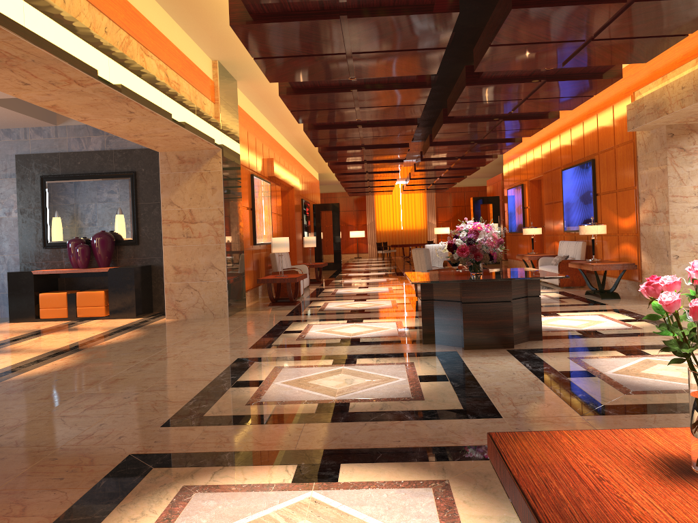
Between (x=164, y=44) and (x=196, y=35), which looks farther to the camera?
(x=196, y=35)

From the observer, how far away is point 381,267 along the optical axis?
76.1 ft

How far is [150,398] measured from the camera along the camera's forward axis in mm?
4863

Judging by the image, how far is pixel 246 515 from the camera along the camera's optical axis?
2.72 meters

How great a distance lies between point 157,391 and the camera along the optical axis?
16.7ft

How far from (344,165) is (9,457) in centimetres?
1438

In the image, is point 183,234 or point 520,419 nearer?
point 520,419

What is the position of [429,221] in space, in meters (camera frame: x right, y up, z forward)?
(4.50, 0.88, 33.66)

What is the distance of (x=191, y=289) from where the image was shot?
9.83 m

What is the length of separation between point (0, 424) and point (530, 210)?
15.3m

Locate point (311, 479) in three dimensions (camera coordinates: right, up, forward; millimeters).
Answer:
(-193, -1241, 3089)

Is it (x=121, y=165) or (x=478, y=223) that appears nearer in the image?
(x=478, y=223)

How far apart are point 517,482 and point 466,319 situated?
4693 mm

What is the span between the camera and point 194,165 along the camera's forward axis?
9.82 metres

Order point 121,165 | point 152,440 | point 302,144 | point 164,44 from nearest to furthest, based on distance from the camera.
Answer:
point 152,440, point 164,44, point 121,165, point 302,144

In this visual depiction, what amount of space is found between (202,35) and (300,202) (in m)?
11.9

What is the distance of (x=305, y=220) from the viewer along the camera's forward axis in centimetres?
2087

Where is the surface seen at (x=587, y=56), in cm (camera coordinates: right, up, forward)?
(286, 217, 724)

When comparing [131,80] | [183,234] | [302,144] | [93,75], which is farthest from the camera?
[302,144]

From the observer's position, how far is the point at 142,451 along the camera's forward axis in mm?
3606

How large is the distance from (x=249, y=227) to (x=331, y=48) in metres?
5.99

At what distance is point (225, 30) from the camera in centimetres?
844

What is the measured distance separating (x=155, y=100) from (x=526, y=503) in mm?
6341
